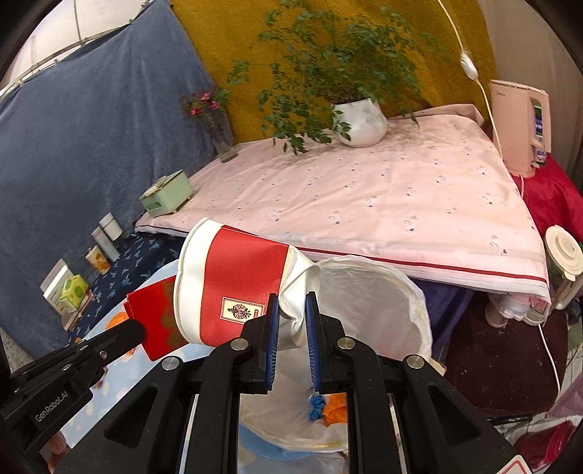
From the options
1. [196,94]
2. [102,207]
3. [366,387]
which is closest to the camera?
[366,387]

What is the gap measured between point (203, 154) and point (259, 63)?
63.5cm

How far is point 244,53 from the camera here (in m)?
0.692

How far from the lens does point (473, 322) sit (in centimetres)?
38.8

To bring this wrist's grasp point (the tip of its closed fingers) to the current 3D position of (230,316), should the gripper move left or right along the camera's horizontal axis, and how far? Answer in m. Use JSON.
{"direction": "left", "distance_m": 0.039}

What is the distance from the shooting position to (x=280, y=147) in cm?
87.0

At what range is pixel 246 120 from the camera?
1.047m

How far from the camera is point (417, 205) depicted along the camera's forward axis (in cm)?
32.0

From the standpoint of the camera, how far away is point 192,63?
0.770 metres

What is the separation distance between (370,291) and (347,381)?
0.868ft

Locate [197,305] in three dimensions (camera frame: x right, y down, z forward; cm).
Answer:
(-6.1, 3.8, 13.1)

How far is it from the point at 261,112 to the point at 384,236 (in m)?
0.971

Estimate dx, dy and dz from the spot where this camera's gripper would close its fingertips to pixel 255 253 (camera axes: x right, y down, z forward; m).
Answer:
(-0.023, -0.032, 0.001)

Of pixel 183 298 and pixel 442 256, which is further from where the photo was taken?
pixel 442 256

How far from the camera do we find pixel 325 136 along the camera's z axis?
588 mm

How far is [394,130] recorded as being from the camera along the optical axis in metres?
0.614

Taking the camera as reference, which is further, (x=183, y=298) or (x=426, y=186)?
(x=426, y=186)

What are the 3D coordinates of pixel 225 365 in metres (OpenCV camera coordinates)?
(-0.023, 0.040, 0.066)

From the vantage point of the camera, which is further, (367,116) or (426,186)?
(367,116)

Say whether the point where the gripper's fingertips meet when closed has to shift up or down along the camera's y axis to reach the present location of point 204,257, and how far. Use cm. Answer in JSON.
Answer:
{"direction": "up", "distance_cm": 2.9}

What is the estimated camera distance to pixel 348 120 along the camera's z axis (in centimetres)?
52.5

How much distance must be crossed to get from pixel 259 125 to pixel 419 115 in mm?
781

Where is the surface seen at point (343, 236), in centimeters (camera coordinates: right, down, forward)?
(7.3, -1.3, 32.5)

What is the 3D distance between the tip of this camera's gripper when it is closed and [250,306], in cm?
2.7

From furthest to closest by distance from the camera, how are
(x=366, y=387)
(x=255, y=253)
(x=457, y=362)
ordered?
1. (x=457, y=362)
2. (x=255, y=253)
3. (x=366, y=387)

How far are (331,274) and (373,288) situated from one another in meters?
0.064

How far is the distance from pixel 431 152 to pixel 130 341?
2.015 ft
